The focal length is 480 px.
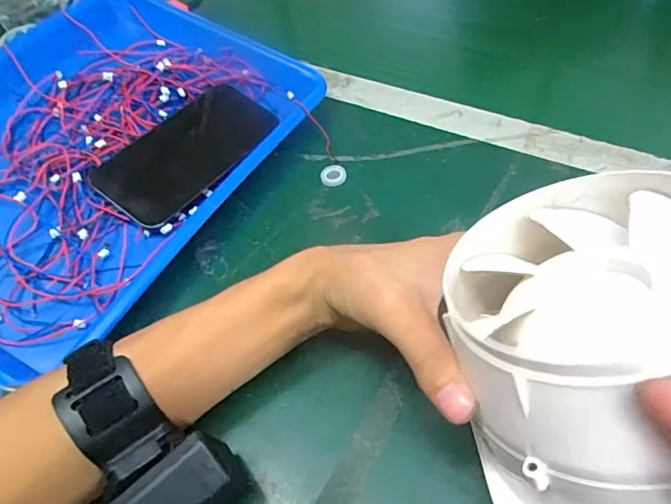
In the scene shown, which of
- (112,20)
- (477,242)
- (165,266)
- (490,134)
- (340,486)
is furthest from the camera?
(112,20)

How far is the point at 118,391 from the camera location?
0.227 metres

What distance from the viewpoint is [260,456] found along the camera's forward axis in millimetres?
266

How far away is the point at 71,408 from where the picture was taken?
224 mm

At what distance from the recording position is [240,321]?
0.822ft

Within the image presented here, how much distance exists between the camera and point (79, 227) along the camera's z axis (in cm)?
35.7

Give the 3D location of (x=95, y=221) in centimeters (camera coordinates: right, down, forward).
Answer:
(-17.6, -2.2, 36.2)

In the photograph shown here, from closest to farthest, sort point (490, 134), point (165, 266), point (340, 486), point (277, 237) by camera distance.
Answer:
point (340, 486) < point (165, 266) < point (277, 237) < point (490, 134)

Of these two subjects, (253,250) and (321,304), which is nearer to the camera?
(321,304)

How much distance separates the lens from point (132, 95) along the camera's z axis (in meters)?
0.416

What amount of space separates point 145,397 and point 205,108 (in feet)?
0.876

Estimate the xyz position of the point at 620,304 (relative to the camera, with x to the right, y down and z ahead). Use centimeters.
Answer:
(10.9, 2.0, 17.6)

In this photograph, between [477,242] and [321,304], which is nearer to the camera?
[477,242]

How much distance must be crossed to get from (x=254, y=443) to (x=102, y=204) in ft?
0.702

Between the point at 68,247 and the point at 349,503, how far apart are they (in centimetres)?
25.7

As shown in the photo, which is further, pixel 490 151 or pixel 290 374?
pixel 490 151

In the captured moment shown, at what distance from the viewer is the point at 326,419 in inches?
10.74

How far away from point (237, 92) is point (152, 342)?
10.46 inches

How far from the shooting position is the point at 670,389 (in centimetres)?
12.4

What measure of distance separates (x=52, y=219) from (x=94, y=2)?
239 millimetres

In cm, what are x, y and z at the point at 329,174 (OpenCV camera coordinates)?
(-0.4, -6.2, 38.2)

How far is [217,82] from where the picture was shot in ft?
1.426

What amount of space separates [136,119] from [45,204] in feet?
0.320
